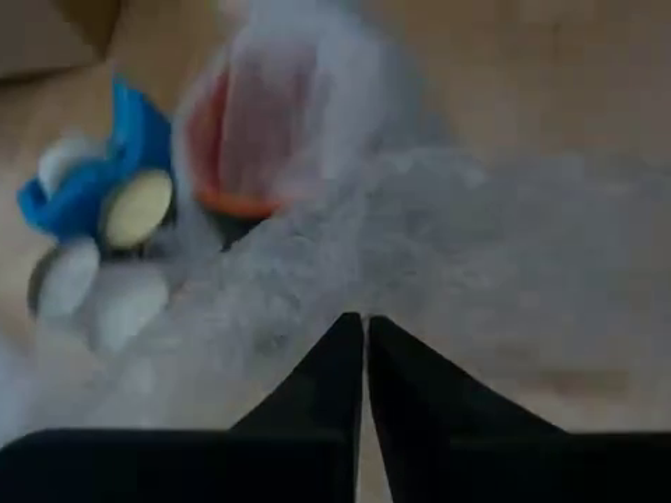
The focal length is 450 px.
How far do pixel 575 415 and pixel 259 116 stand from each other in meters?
0.188

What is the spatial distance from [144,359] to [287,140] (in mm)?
147

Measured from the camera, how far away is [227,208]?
0.167 meters

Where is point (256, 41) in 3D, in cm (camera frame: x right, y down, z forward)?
(-3.3, -8.9, 19.0)

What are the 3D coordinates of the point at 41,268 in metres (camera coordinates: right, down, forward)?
(-0.197, 0.012, 0.293)

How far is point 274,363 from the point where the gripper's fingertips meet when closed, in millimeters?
132

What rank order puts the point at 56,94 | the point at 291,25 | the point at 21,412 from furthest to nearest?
the point at 56,94 → the point at 21,412 → the point at 291,25

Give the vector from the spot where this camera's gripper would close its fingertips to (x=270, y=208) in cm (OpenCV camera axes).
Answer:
(-3.0, -3.5, 5.3)

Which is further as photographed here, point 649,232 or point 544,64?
point 544,64

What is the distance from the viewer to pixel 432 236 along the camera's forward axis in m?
0.238

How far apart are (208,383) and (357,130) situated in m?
0.150

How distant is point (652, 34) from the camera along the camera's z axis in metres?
0.265

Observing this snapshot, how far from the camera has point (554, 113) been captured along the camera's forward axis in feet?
0.864

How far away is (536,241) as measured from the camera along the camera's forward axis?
0.233m

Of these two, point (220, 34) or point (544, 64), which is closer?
point (544, 64)

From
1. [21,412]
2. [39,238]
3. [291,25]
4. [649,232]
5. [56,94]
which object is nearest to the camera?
[291,25]

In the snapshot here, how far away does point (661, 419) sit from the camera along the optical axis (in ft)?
0.621

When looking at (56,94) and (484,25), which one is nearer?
(484,25)

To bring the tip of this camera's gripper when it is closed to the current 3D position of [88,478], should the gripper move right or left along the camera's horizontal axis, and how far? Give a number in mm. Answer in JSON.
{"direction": "left", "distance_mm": 25}

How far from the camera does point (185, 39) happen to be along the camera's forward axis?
0.407 metres

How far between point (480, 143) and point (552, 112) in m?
0.043

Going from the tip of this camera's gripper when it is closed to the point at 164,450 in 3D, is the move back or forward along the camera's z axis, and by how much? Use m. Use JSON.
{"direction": "back", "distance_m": 0.076}

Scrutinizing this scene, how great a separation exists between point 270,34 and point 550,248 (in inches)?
6.58

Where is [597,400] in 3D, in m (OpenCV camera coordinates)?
(0.114, 0.065, 0.199)

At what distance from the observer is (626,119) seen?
249mm

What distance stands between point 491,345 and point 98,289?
226 millimetres

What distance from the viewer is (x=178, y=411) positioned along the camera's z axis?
0.229 m
